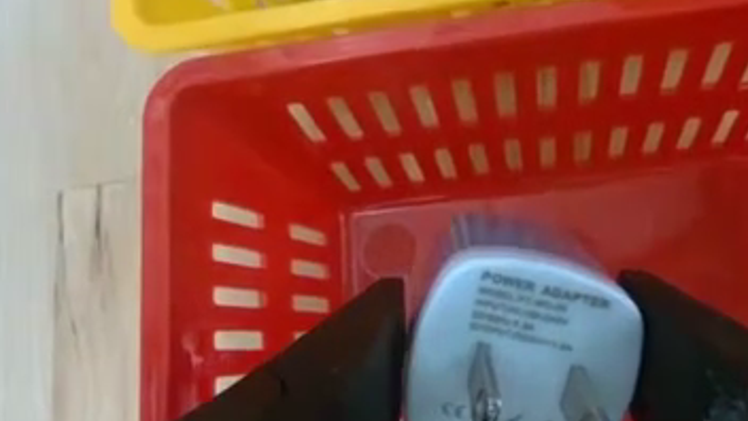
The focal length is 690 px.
the red tray near (258, 154) horizontal offset from tool tip: 1.8 inches left
the red tray near (258, 154) vert. offset from the gripper's centerline, wrist cam: 0.7 inches up
the red tray near (258, 154) approach-axis distance ahead of gripper: 0.8 inches
the white power adapter near (517, 364) target offset from fingertips: 0.1 inches left / 0.0 inches down / 0.6 inches back
